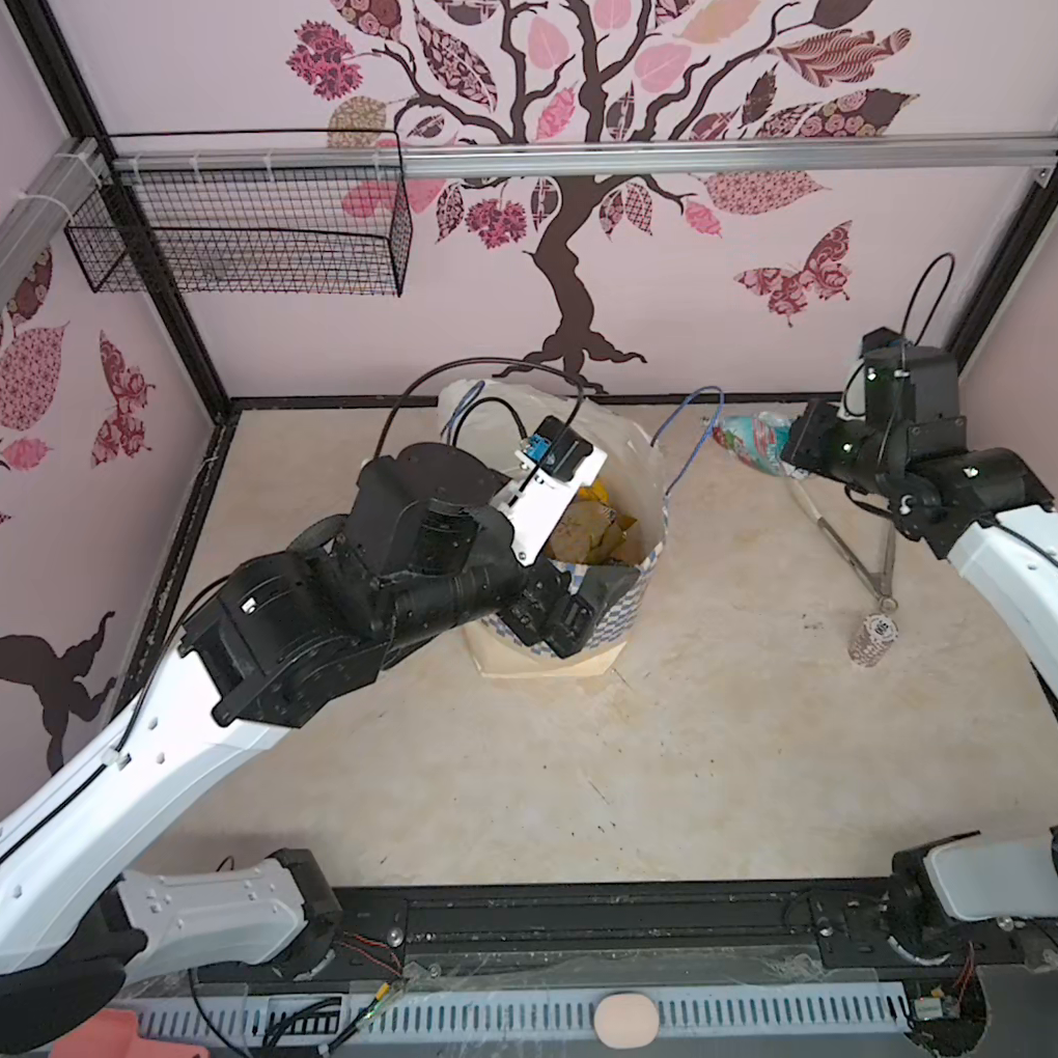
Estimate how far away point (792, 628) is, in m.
0.985
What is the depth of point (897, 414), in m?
0.588
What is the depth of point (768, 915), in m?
0.776
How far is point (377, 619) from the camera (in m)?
0.413
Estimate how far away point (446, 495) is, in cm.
39.9
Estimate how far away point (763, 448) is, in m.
0.804
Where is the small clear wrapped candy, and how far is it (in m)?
(879, 631), 0.902 m
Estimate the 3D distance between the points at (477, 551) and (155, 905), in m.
0.329
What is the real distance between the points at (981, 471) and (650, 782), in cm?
51.9
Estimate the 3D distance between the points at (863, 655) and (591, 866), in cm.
41.2
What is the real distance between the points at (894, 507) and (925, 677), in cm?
47.2
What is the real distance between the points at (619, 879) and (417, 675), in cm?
33.3
